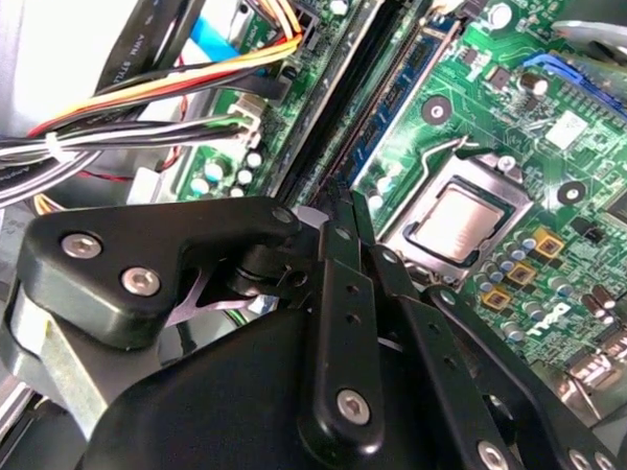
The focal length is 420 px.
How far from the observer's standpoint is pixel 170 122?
0.130 metres

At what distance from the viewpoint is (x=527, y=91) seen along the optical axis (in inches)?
6.37

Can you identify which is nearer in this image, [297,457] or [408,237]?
[297,457]

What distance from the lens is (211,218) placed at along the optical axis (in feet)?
0.331

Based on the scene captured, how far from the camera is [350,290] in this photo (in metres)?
0.096

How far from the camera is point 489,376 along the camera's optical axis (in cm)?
10.5

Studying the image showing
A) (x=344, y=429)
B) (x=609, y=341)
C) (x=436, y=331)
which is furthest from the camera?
(x=609, y=341)

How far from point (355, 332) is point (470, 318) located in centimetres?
5.1

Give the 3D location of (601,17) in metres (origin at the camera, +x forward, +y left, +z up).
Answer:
(0.107, -0.075, 0.057)

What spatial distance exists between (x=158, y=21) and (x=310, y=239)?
0.073 m

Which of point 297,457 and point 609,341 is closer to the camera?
point 297,457

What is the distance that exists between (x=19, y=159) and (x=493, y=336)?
148mm

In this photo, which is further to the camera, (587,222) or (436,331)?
(587,222)

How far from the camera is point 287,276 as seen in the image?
0.114 metres

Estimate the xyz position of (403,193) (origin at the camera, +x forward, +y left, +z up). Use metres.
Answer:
(0.187, -0.041, 0.019)

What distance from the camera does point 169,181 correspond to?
0.647 ft

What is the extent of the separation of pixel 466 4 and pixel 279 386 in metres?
0.130

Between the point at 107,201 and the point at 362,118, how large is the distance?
134 millimetres

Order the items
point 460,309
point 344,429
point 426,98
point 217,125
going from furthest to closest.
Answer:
point 426,98, point 217,125, point 460,309, point 344,429

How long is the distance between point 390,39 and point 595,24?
6.5 centimetres

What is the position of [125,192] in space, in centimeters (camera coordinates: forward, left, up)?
(20.5, 9.4, 2.1)

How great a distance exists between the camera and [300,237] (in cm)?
12.5

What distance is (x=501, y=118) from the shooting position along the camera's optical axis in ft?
0.555
